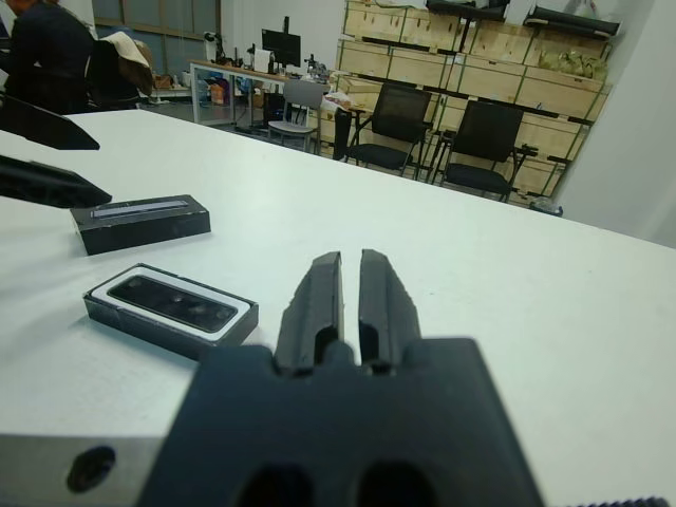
how far apart the box at (168, 306) and the spot at (473, 89)
Answer in a sentence. -> The direct distance between the box at (168, 306) and the spot at (473, 89) works out to 3.11 meters.
the depth at the spot at (329, 79)? Answer in a sentence. -> The distance from the camera to the spot at (329, 79) is 3.40 meters.
At which pixel can you see the person, and how far away, in m? -> (36, 59), 1.54 meters
